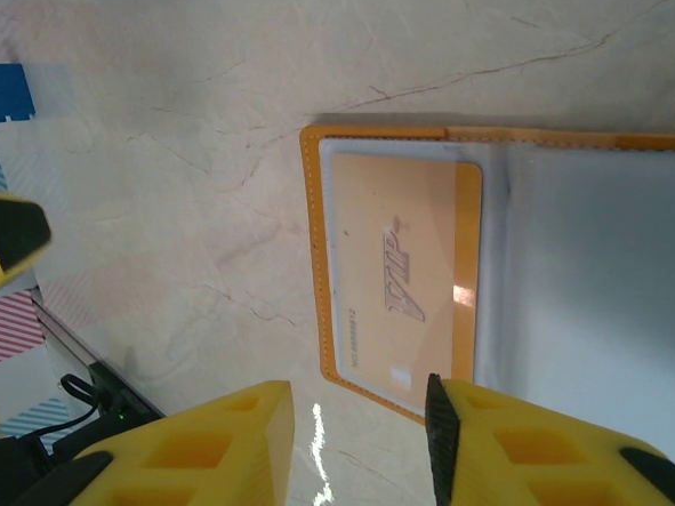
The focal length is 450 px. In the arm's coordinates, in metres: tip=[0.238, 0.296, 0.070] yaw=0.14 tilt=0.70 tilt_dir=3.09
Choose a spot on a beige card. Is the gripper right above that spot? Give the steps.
Beige card: pixel (407, 214)
Where the gripper would land: (471, 310)
Gap right in the picture ≈ -0.024 m
Gap up in the picture ≈ 0.025 m
Picture right, in the arm's axes = (cos(yaw), sin(yaw)) = (cos(0.14), sin(0.14)) = (0.990, 0.140)
Picture up, in the arm's axes = (-sin(yaw), cos(yaw)) = (-0.140, 0.990)
Move = gap right × picture right + gap up × picture up = -0.024 × (0.990, 0.140) + 0.025 × (-0.140, 0.990) = (-0.027, 0.021) m
New position = tip + move = (0.238, 0.296) + (-0.027, 0.021) = (0.211, 0.317) m
Length of the move = √((-0.027)² + 0.021²) = 0.034 m
Lined up (within 0.02 m)? 0.034 ≥ 0.02, so no
